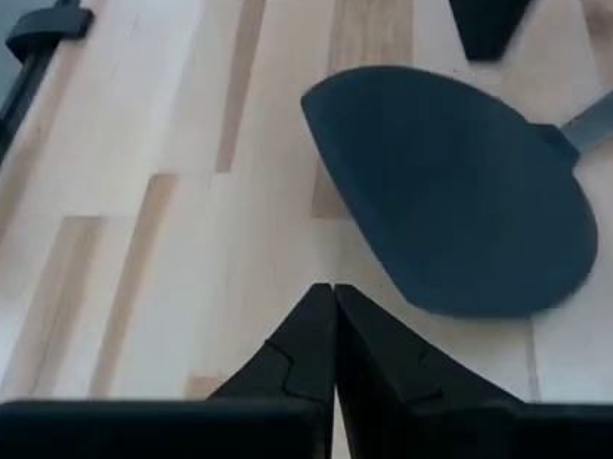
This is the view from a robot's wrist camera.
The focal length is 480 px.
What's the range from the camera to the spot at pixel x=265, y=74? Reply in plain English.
Its depth is about 27.1 cm.
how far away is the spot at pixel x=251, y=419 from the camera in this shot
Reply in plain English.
About 3.4 cm from the camera.
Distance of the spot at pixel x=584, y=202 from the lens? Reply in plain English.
It's 20.2 cm away.
